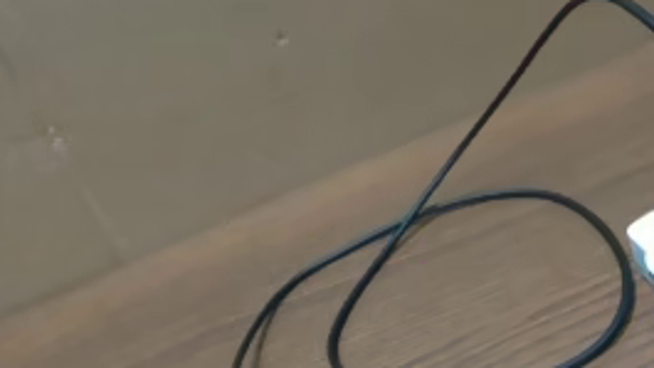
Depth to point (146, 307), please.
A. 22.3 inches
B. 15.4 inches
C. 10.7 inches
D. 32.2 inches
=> A
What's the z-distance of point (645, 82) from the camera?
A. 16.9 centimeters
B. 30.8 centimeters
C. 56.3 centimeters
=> C
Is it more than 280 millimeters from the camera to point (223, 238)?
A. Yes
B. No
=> A
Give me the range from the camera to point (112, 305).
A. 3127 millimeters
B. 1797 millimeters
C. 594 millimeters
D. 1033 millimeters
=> C
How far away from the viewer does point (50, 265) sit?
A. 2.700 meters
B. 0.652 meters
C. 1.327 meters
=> B
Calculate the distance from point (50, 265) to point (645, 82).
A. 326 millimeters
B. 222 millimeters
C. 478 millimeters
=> C
